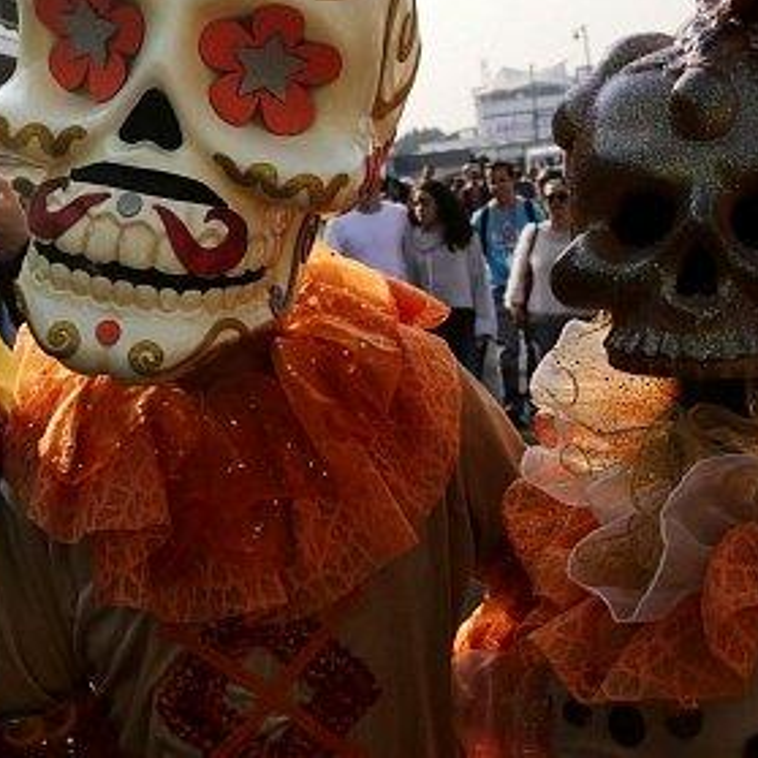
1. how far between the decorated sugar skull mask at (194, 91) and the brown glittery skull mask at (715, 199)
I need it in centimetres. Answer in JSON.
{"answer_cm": 57.4}
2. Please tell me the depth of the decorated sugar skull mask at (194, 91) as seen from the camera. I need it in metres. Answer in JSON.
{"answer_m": 2.238}
